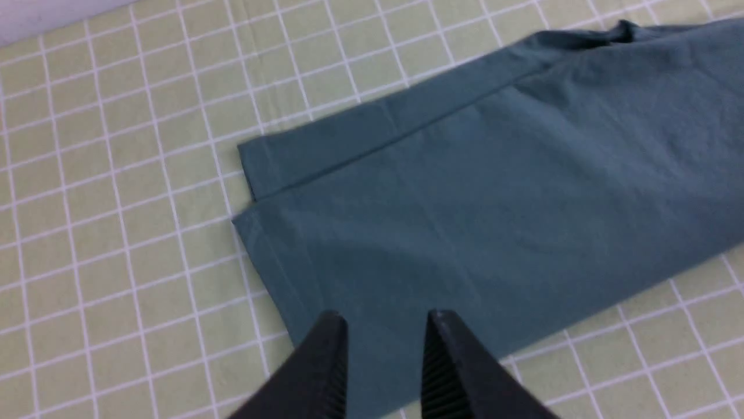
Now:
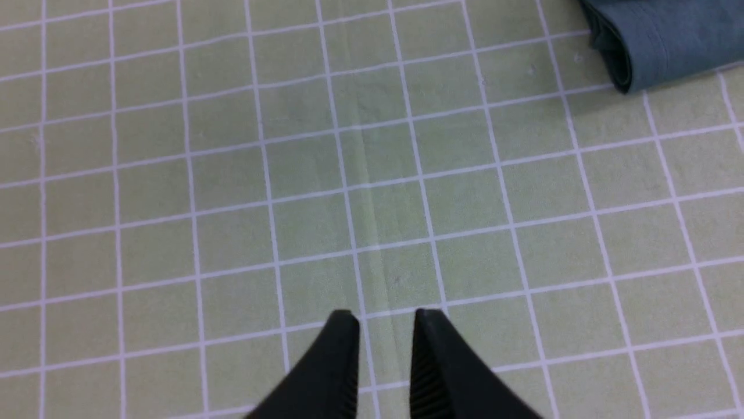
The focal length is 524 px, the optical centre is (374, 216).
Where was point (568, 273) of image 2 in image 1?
out of view
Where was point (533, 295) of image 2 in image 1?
out of view
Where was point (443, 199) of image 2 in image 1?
out of view
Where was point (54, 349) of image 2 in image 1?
out of view
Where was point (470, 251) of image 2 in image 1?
out of view
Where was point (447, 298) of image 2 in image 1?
out of view
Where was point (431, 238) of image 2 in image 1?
out of view
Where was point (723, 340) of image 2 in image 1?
out of view
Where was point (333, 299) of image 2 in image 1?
out of view
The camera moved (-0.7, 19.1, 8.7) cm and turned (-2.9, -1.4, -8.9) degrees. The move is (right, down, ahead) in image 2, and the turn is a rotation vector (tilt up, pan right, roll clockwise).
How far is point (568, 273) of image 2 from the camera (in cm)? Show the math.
Same point in image 1: out of view, so can't triangulate
Depth by eye ≈ 30.5 cm
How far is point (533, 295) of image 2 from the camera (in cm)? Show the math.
Same point in image 1: out of view, so can't triangulate
Depth by eye ≈ 30.3 cm
